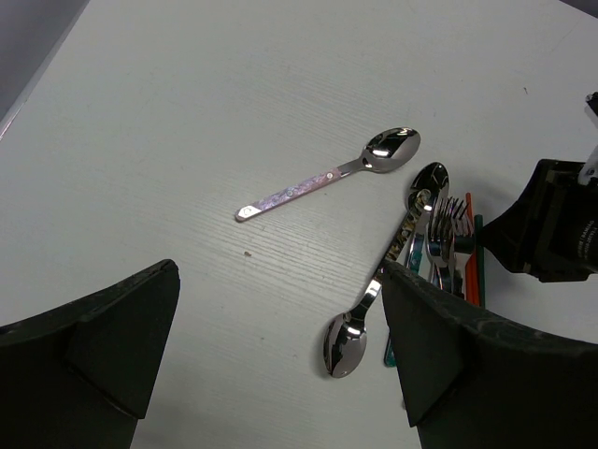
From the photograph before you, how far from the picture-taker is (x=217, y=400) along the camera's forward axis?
0.317 meters

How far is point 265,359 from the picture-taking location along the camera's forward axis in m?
0.332

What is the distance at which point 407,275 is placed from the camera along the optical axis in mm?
122

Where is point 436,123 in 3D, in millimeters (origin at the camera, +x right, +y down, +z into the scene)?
(168, -121, 422)

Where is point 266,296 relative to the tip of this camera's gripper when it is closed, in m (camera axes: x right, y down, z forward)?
(-0.018, 0.047, 0.195)

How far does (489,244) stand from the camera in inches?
14.47

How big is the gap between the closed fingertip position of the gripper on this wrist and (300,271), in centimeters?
20.8

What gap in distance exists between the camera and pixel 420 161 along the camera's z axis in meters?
0.406

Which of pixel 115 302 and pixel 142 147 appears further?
pixel 142 147

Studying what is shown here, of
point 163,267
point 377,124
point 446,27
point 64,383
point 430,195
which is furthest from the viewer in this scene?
point 446,27

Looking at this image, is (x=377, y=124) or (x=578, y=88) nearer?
(x=377, y=124)

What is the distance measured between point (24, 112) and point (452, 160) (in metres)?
0.444

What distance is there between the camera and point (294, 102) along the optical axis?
396 millimetres

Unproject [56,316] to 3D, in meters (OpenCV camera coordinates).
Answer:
(-0.057, 0.021, 0.088)

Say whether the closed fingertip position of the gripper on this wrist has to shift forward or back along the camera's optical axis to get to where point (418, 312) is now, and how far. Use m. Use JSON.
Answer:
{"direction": "back", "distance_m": 0.044}

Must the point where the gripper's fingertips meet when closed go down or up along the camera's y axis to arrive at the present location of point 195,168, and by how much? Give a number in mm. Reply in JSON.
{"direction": "up", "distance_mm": 75}

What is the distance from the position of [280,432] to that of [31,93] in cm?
39.5

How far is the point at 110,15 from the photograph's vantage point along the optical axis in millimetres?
383

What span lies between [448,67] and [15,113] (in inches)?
18.62

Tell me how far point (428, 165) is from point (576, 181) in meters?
0.133

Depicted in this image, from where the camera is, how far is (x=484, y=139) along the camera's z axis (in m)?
0.428

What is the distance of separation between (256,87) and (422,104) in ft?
0.633

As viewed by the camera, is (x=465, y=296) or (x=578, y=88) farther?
(x=578, y=88)

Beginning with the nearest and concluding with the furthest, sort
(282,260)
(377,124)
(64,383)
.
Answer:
(64,383) → (282,260) → (377,124)

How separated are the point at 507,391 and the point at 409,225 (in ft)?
1.058

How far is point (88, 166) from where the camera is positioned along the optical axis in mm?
344

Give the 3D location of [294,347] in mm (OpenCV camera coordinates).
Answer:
(3, 110, 338)
